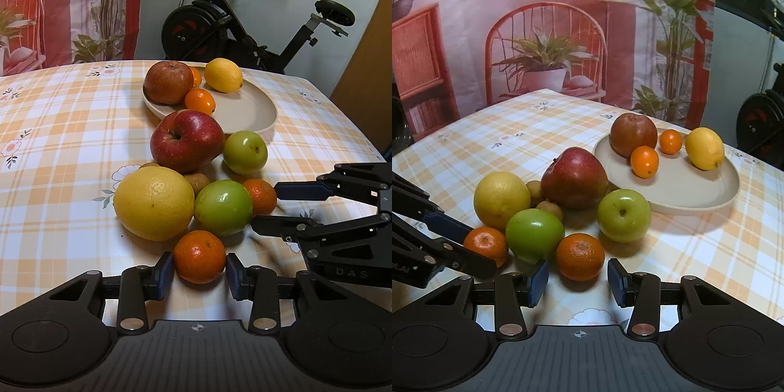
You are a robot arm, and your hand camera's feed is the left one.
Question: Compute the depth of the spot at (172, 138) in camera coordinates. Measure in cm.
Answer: 19.5 cm.

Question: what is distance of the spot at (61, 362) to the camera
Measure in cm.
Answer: It's about 3.7 cm away.

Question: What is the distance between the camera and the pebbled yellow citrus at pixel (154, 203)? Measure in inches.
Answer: The pebbled yellow citrus at pixel (154, 203) sits about 5.7 in away.

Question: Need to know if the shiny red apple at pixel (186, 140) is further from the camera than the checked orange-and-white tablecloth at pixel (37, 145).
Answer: no

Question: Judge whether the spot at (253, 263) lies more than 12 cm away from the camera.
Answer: yes

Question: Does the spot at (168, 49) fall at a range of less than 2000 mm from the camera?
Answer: yes

